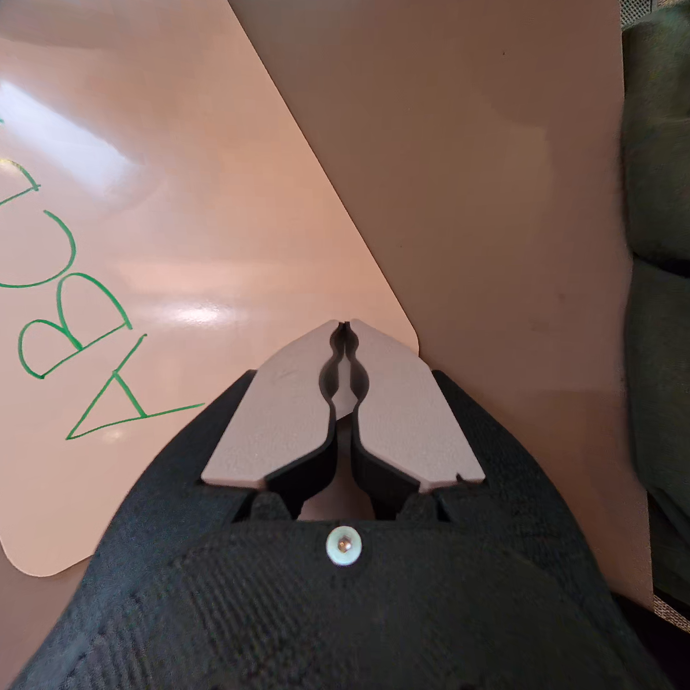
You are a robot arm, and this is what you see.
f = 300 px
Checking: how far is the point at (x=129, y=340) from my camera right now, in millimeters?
It's roughly 154 mm from the lens.

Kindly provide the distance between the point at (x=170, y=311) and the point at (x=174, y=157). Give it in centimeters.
Looks like 8.3 cm.

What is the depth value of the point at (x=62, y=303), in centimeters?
That's 15.7 cm.

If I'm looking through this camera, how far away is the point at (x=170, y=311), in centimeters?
It's about 15.4 cm away.

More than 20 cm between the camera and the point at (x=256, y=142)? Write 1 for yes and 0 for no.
0

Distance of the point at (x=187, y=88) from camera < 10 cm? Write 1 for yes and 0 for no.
0

